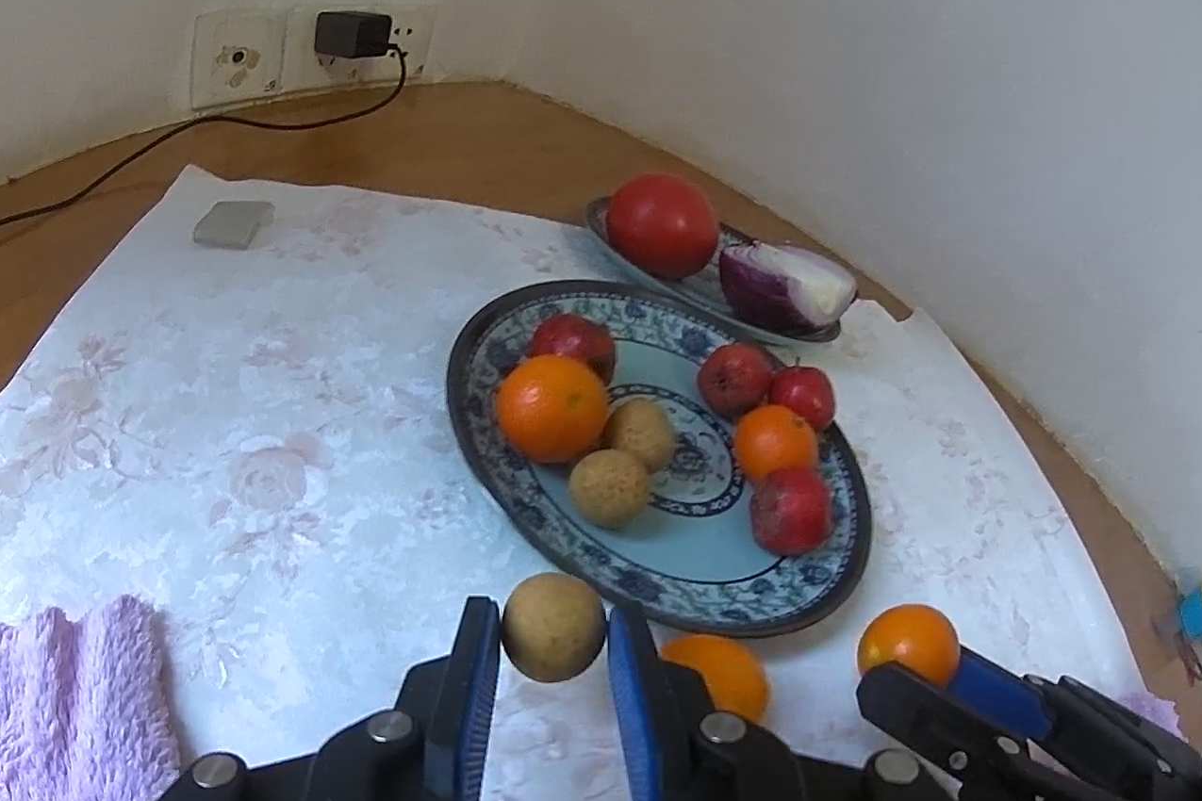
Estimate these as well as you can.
In reality, the orange near (x=552, y=400) is 35 millimeters wide.
Along the camera's viewing axis, the orange near (x=552, y=400) is 173 millimeters out.
Depth-wise, of the large oval blue-patterned plate near (x=689, y=563) and the small round brown fruit near (x=552, y=613), the nearer is the small round brown fruit.
The actual distance between the white floral cloth near (x=222, y=434) and the large oval blue-patterned plate near (x=689, y=563) is close to 160 millimeters.
